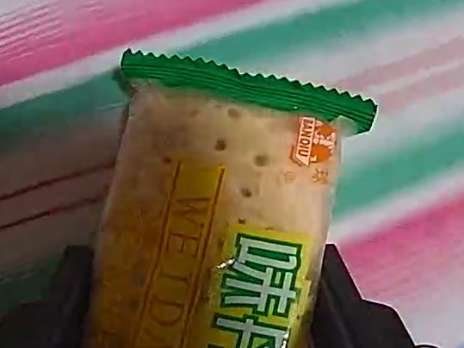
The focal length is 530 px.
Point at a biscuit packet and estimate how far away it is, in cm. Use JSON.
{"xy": [209, 291], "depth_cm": 9.5}
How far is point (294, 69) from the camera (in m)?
0.155
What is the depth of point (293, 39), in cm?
15.9
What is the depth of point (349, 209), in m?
0.140
